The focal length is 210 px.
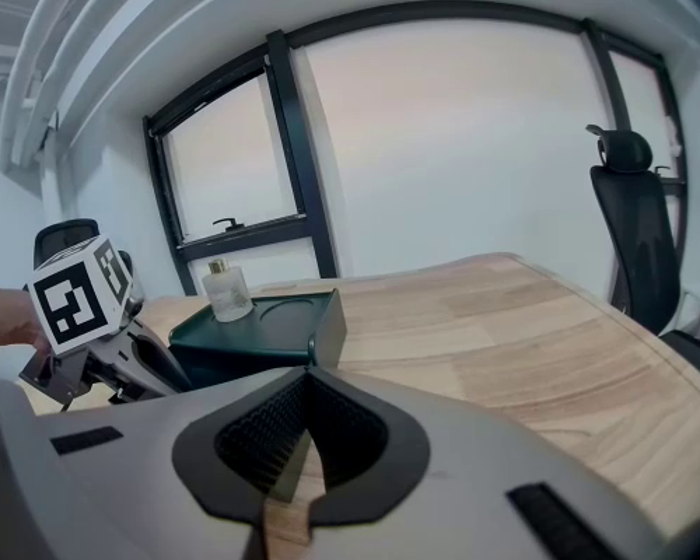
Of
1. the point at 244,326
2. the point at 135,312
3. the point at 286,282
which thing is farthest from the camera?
the point at 286,282

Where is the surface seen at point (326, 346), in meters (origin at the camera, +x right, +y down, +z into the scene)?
(-0.026, 0.078, 0.244)

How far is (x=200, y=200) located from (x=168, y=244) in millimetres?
317

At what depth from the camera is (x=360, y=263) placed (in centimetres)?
93.6

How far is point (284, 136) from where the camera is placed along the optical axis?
69.3cm

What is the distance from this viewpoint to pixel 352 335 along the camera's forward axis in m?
0.336

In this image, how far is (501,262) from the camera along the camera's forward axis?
1.607 feet

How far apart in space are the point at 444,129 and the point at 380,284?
2.286 ft

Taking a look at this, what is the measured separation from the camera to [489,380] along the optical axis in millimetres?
209

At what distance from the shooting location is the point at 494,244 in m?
0.845

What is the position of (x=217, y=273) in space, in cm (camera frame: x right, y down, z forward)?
(-20.0, -0.7, 28.2)

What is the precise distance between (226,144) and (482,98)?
3.752ft

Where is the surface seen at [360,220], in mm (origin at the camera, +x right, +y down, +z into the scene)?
(48, -247, 866)

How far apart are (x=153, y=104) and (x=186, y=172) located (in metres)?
0.450

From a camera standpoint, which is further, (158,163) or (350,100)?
(158,163)

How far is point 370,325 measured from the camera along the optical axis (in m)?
0.355

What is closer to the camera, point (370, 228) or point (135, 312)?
point (135, 312)

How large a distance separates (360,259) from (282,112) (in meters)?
0.698

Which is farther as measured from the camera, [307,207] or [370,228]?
[370,228]

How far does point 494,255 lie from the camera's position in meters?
0.542

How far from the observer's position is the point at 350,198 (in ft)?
2.743

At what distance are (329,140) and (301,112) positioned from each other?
160mm

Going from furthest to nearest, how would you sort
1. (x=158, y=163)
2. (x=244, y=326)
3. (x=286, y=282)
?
1. (x=158, y=163)
2. (x=286, y=282)
3. (x=244, y=326)
